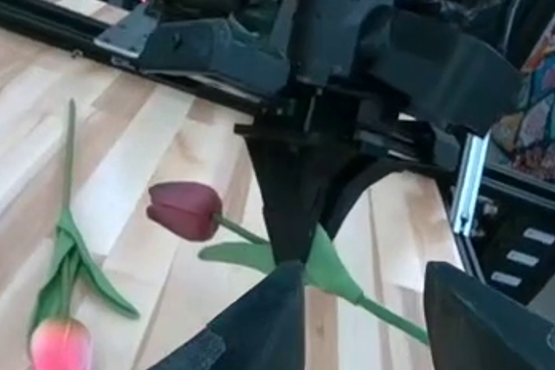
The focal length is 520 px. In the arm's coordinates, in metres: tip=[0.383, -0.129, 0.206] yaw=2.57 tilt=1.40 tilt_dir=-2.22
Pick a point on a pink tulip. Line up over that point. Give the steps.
Pink tulip: pixel (59, 343)
Where the gripper would land: below the image
Offset right in the image ≈ -0.084 m
Offset up in the image ≈ 0.107 m
Image right, in the arm's axes = (cos(yaw), sin(yaw)) = (cos(2.57), sin(2.57)) = (-0.841, 0.541)
Image up, in the arm's axes = (-sin(yaw), cos(yaw)) = (-0.541, -0.841)
Move = offset right * image right + offset up * image up = -0.084 * (-0.841, 0.541) + 0.107 * (-0.541, -0.841) = (0.013, -0.135) m
New position = tip + move = (0.383, -0.129) + (0.013, -0.135) = (0.396, -0.264) m
Length of the move = sqrt(0.013^2 + (-0.135)^2) = 0.136 m
Already lined up (within 0.02 m)? 0.136 >= 0.02, so no
